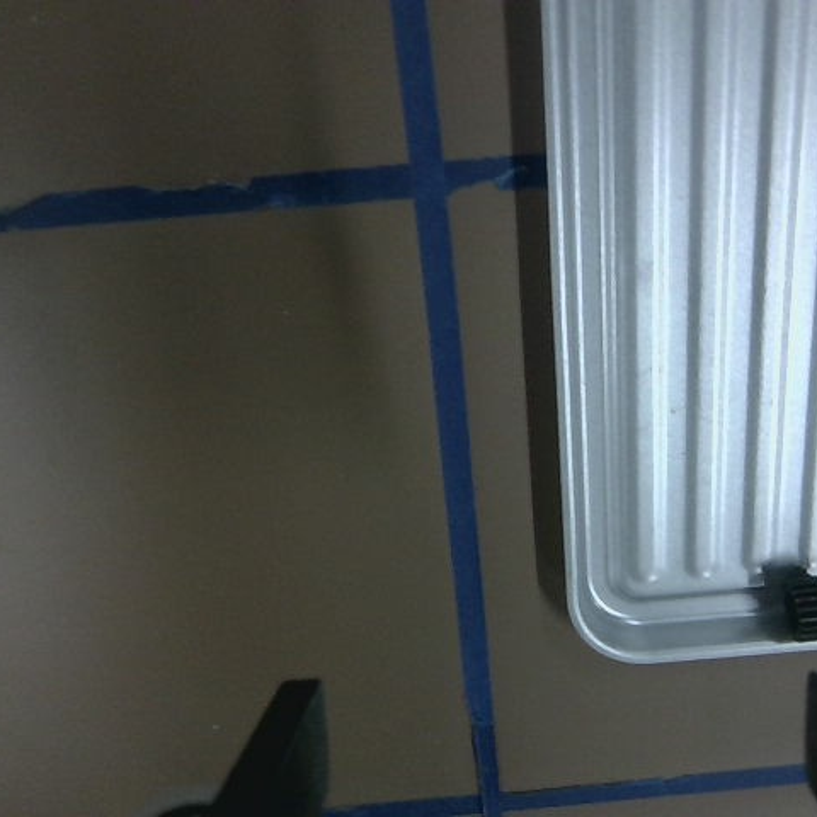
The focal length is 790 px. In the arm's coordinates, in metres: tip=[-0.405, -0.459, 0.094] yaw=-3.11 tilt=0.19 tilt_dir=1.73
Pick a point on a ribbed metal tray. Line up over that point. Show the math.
Ribbed metal tray: at (771, 307)
Where the gripper would land: (529, 488)
Error right in the picture ≈ 0.074 m
Error up in the picture ≈ 0.060 m
Picture right, in the arm's axes = (cos(yaw), sin(yaw)) = (cos(-3.11), sin(-3.11)) = (-1.000, -0.032)
Picture up, in the arm's axes = (-sin(yaw), cos(yaw)) = (0.032, -1.000)
Move = error right * picture right + error up * picture up = 0.074 * (-1.000, -0.032) + 0.060 * (0.032, -1.000) = (-0.072, -0.062) m
Goal = tip + move = (-0.405, -0.459) + (-0.072, -0.062) = (-0.477, -0.521) m
Length of the move = sqrt((-0.072)^2 + (-0.062)^2) = 0.095 m
Lined up already (within 0.02 m)? 0.095 >= 0.02, so no
